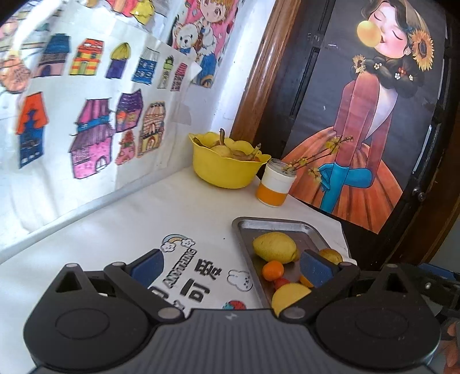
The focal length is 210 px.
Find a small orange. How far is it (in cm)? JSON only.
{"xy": [273, 269], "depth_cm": 29.6}
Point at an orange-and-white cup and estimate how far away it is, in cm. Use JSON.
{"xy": [277, 182], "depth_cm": 50.3}
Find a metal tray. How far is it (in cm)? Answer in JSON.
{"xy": [248, 227], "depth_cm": 41.6}
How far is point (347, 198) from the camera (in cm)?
81.7
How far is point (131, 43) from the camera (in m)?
0.20
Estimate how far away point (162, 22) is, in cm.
23.4
